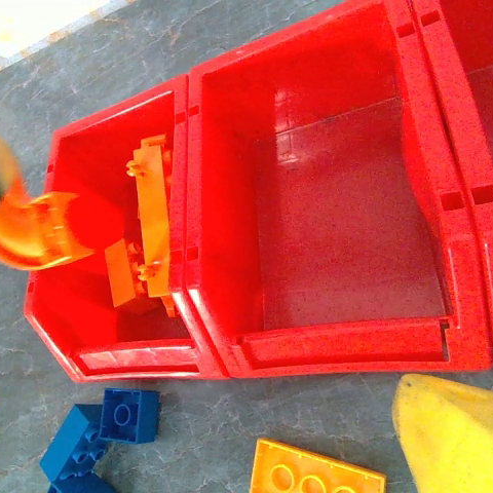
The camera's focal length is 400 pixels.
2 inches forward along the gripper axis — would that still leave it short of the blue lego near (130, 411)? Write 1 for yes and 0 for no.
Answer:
1
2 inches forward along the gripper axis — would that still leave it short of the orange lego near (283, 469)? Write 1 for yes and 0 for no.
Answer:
1
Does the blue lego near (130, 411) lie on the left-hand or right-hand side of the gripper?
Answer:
To reach the blue lego near (130, 411), the hand has to go left.
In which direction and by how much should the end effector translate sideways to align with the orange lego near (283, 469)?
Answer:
The lateral move that lines the hand up with the orange lego near (283, 469) is 49 millimeters to the right.
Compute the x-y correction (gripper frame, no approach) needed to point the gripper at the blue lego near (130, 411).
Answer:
To center the blue lego near (130, 411) on the tool axis, the gripper moves 39 millimeters to the left and 139 millimeters down.
